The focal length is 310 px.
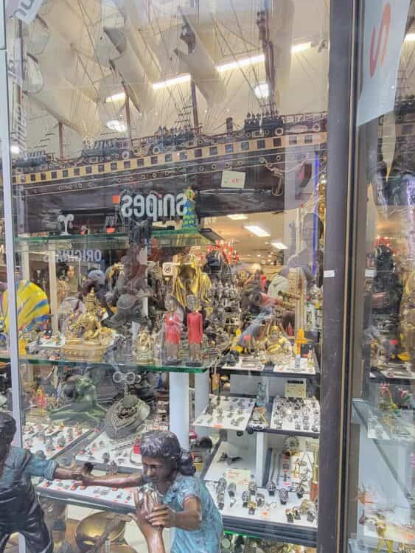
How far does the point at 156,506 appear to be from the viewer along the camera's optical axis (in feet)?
1.32

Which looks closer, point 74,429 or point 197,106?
point 74,429

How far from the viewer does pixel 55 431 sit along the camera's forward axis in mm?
1183

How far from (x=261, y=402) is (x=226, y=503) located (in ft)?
1.34

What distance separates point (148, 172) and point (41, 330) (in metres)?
0.81

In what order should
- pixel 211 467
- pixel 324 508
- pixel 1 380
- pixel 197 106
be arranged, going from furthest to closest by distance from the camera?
1. pixel 197 106
2. pixel 1 380
3. pixel 211 467
4. pixel 324 508

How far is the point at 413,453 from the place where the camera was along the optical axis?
27.1 inches

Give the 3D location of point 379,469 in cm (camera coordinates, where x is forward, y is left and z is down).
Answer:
(65, -38, 43)

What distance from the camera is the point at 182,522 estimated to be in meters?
0.43

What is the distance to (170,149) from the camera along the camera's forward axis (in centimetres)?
149

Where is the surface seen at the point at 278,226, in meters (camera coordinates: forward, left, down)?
(1.37, -0.29, -0.20)

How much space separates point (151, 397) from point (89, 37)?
2240 mm

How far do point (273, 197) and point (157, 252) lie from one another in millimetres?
529

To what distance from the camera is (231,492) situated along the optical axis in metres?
0.98

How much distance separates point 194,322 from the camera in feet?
3.59

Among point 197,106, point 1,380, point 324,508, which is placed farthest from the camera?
point 197,106

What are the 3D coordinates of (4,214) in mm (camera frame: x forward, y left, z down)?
(925, 589, -171)

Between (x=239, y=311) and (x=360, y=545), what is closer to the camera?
(x=360, y=545)

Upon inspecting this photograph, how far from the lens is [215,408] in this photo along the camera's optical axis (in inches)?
48.2

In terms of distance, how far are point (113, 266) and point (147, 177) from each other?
1.32ft

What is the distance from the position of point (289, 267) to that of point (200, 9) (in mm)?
1450

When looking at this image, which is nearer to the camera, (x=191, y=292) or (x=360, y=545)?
(x=360, y=545)

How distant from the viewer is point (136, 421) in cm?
116
